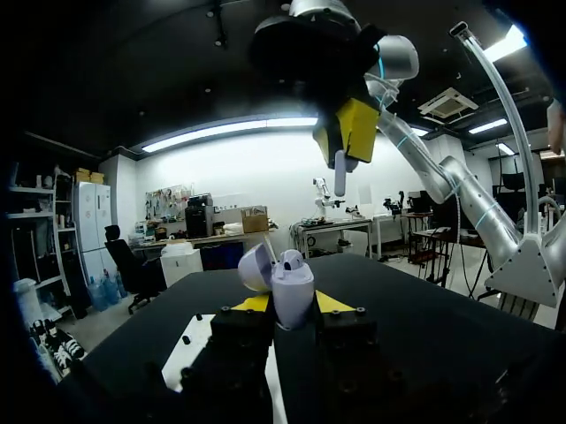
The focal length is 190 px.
depth at the pale lilac earbud case at (292, 290): 0.1 meters
depth at the point at (391, 285): 0.4 meters
the point at (218, 253) depth estimate: 2.6 meters
